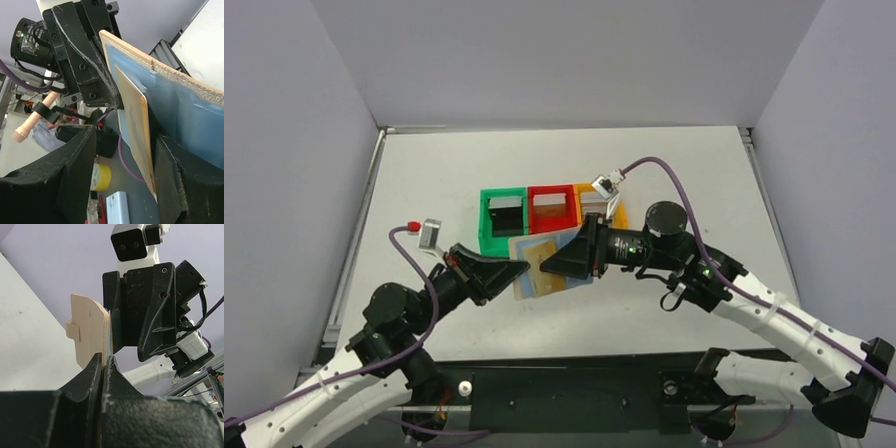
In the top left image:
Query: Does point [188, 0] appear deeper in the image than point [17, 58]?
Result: yep
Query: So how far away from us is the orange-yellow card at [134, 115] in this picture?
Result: about 15 cm
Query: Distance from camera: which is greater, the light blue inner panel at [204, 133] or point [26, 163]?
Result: point [26, 163]
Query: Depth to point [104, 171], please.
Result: about 77 cm
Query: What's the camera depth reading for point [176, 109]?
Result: about 13 cm
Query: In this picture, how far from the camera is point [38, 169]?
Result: about 8 cm
